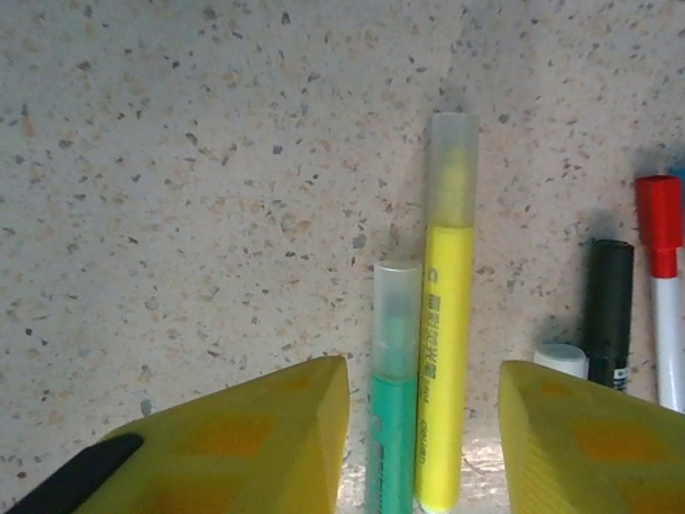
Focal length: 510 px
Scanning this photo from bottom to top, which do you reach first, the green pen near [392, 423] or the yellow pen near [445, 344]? the green pen
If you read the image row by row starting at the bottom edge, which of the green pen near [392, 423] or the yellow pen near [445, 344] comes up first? the green pen
